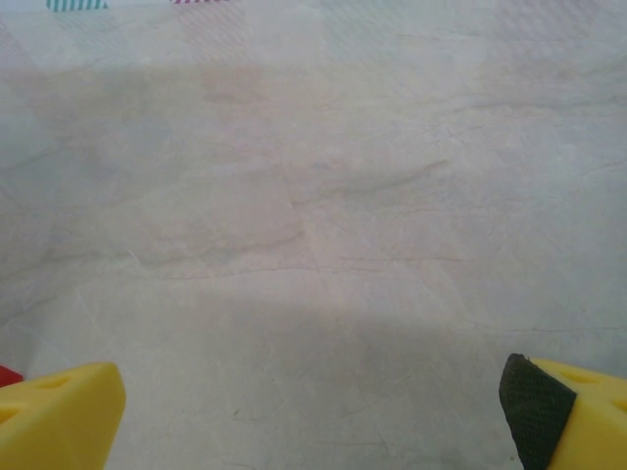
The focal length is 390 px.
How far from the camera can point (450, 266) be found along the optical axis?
0.606 ft

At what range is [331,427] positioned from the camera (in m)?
0.15

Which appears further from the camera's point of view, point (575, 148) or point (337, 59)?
point (337, 59)

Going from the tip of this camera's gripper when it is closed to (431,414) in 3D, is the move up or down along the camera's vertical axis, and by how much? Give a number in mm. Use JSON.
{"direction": "down", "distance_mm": 34}

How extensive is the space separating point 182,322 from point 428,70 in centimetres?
24.5

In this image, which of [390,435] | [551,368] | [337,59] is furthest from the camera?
[337,59]

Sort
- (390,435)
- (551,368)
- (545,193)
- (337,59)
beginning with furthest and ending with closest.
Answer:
(337,59) > (545,193) > (390,435) > (551,368)

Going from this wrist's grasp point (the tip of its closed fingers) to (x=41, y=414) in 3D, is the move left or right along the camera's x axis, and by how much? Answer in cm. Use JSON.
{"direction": "left", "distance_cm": 4.8}

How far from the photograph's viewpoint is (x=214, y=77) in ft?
1.07

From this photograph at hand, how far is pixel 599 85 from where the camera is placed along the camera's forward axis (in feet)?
0.81

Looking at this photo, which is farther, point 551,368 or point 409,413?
point 409,413

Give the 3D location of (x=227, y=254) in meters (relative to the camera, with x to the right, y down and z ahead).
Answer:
(-0.044, 0.010, 0.209)

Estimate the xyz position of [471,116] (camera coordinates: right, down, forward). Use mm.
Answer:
(105, -78, 247)

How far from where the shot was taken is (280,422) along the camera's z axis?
0.15 metres

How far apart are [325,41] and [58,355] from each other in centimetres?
30.4

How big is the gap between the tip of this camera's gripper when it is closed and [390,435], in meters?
0.07

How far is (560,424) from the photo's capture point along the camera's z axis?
0.07m

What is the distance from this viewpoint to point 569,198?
0.20m

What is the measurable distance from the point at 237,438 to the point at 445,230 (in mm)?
137

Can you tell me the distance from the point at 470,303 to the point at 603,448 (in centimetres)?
11.2

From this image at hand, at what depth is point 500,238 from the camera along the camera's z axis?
0.19m

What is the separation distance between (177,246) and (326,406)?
0.12 metres

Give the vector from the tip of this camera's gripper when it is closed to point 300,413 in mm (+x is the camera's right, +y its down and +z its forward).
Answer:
(-5, 36, 62)

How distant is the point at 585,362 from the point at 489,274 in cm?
5.0

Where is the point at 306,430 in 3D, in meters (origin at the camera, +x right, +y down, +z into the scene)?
(-0.001, 0.076, 0.151)

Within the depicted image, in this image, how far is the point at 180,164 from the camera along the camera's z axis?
0.26 m

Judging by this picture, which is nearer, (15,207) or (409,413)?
(409,413)
